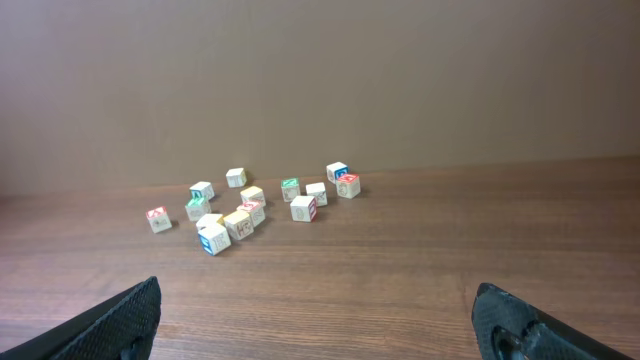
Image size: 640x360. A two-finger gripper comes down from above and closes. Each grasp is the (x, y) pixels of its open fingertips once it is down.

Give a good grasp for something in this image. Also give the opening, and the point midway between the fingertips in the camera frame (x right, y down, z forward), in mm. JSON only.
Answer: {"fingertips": [[286, 216], [324, 209]], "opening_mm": 61, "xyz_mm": [-18, 54, 513]}

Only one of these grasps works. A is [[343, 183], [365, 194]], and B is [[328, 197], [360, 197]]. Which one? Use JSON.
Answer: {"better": "A", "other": "misses"}

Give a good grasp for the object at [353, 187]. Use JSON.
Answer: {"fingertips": [[333, 190], [364, 190]]}

